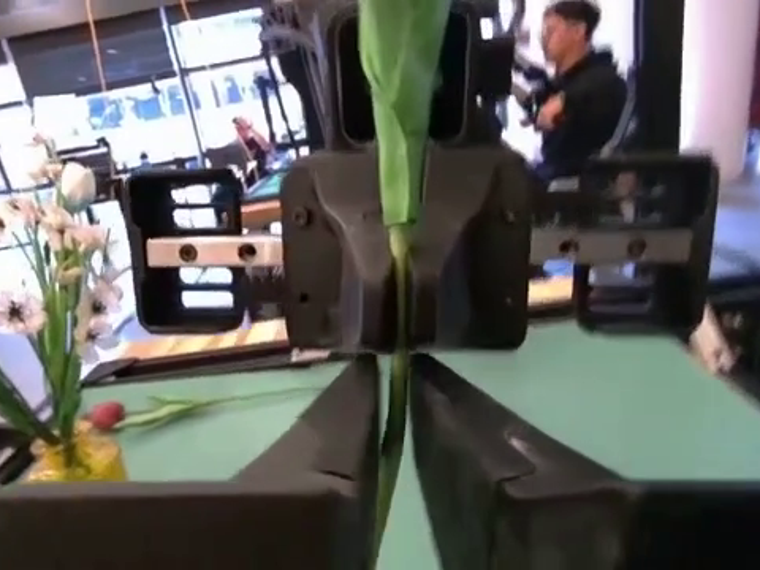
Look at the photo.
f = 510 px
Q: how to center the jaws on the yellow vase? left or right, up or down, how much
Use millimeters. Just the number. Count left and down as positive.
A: [214, 221]
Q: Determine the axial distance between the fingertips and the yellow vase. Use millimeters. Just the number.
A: 243
